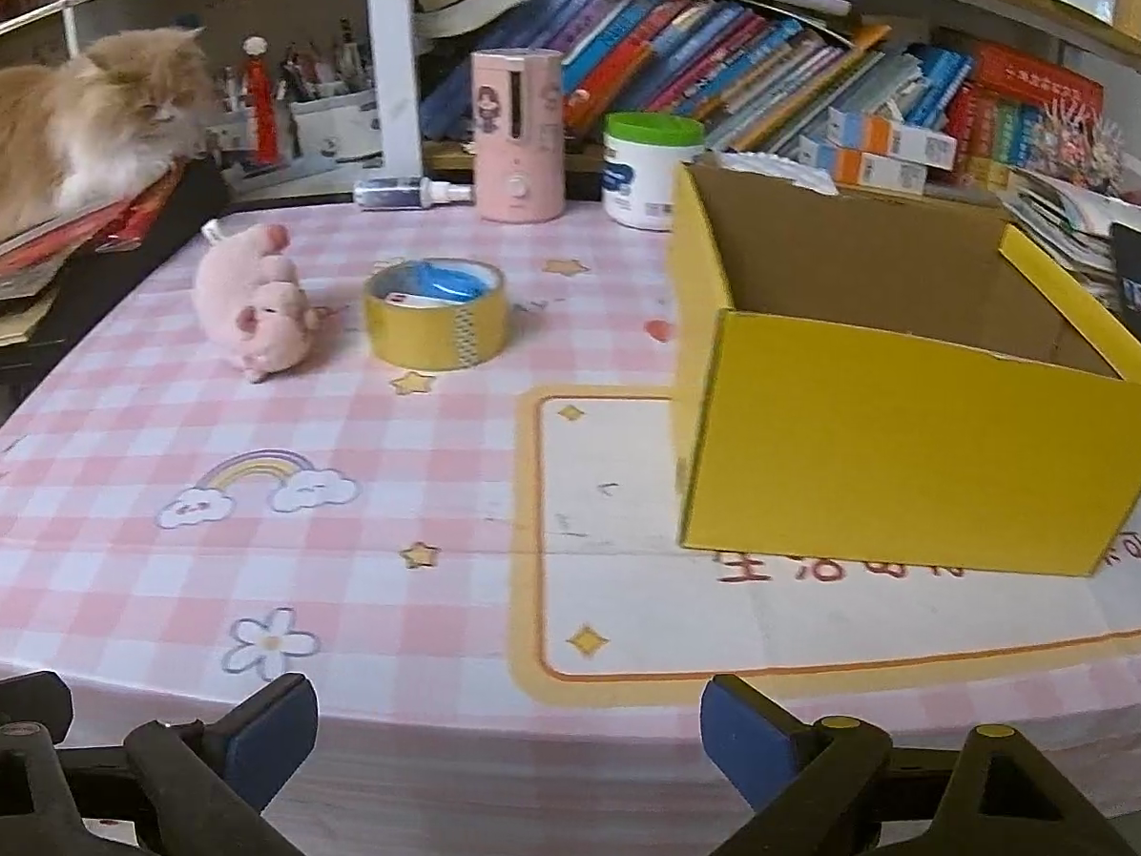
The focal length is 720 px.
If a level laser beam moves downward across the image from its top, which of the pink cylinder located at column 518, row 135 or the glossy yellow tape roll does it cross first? the pink cylinder
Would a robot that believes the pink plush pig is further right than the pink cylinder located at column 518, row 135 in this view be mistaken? yes
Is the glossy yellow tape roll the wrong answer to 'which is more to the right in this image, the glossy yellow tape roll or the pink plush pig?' no
